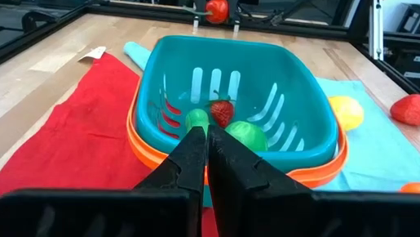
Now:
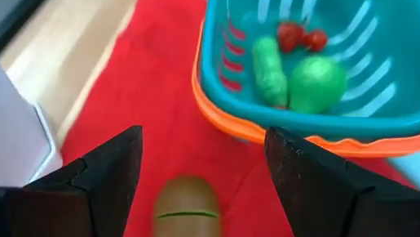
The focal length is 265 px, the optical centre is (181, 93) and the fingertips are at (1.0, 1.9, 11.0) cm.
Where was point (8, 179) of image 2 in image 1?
out of view
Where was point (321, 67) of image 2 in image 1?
[245, 128]
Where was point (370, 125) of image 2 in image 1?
[285, 155]
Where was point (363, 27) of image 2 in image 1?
[274, 105]
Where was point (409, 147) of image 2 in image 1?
[318, 175]
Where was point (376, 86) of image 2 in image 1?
[290, 146]
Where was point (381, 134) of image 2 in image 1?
[295, 165]
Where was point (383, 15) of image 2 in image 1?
[287, 93]
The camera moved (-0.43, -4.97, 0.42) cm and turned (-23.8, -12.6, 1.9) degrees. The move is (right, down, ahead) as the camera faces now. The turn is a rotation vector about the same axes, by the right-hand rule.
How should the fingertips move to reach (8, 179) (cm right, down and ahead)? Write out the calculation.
Same point in image 1: out of view, so can't triangulate
Depth ~ 20.5 cm
Right of the camera ~ -13.6 cm
Down from the camera ~ 6.7 cm
Offset = (right, down, depth) - fingertips = (-13.6, 6.7, 20.5) - (1.0, 1.9, 11.0) = (-14.6, 4.8, 9.5) cm
Would closing now pinch that exact spot? no
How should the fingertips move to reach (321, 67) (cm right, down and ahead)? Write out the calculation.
Same point in image 1: (245, 128)
Lens distortion: small
Corrected for the turn = (245, 128) rotated by (23.8, 12.6, -1.9) degrees = (315, 10)
Parallax in y = 10 - 67 = -57 px
Pixels from centre = 10 - 93 = -83 px
Depth = (focal length * move down - pixels from centre * move ahead) / parallax = (265 * (-4.97) - (-83) * 0.42) / (-57) = (-1317.05 - (-34.86)) / (-57) = -1282.19 / (-57) = 22.5 cm
Right of the camera = (x - centre x) * depth / focal length = (321 - 181) * 22.5 / 265 = 11.9 cm
Down from the camera = (y - centre y) * depth / focal length = (67 - 93) * 22.5 / 265 = -2.2 cm
Offset = (right, down, depth) - fingertips = (11.9, -2.2, 22.5) - (1.0, 1.9, 11.0) = (10.9, -4.1, 11.5) cm
Would closing now pinch that exact spot? no
